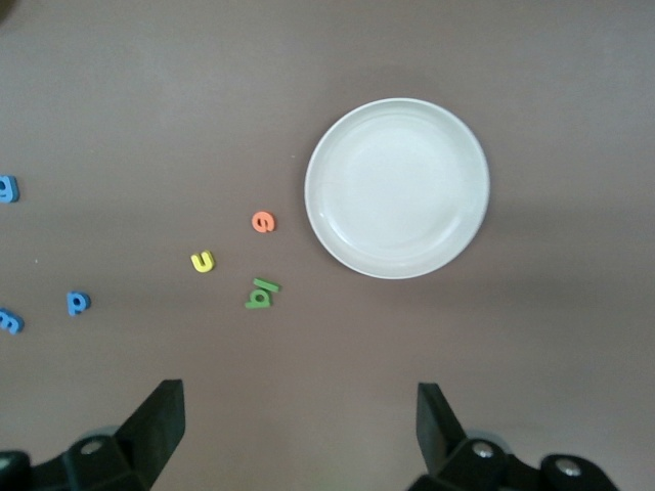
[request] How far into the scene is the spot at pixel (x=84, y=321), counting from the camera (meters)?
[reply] 0.536m.
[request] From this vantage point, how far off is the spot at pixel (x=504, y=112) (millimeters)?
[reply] 423mm.
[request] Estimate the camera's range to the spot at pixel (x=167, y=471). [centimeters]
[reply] 59.9cm.
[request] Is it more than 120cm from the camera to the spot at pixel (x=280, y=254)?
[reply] No.
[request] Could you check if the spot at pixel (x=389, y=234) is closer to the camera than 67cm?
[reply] Yes.
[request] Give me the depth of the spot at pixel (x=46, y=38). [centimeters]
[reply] 43.9cm.
